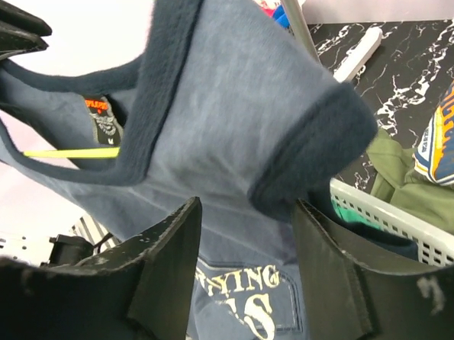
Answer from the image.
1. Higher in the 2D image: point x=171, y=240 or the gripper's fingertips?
the gripper's fingertips
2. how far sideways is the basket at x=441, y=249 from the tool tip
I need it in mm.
right: 172 mm
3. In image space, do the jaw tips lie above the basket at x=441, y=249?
yes
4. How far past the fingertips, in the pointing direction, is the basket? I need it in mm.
29 mm
